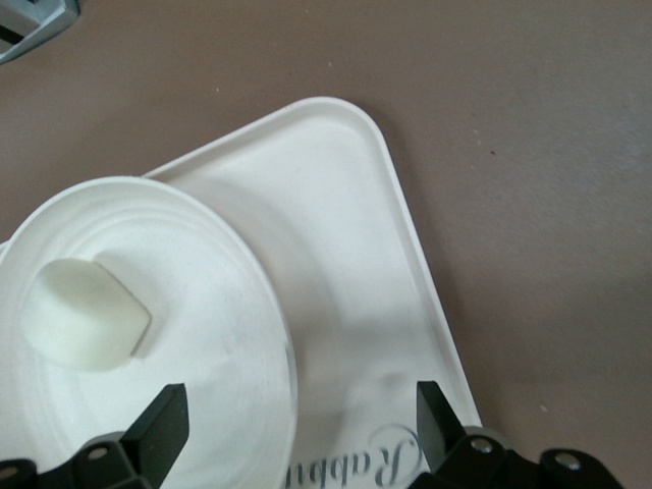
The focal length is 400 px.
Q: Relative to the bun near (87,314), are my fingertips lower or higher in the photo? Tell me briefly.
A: In the photo, the fingertips appear lower than the bun near (87,314).
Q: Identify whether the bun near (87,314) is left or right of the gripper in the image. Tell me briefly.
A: Hmm, left.
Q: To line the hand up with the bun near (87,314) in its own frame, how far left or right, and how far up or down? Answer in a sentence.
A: It's 108 millimetres to the left and 23 millimetres up.
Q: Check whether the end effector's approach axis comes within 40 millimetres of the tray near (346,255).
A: nope
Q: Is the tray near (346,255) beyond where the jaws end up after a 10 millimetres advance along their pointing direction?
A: yep
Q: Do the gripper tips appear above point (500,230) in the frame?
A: Nope.
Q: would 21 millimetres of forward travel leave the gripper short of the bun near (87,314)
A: yep
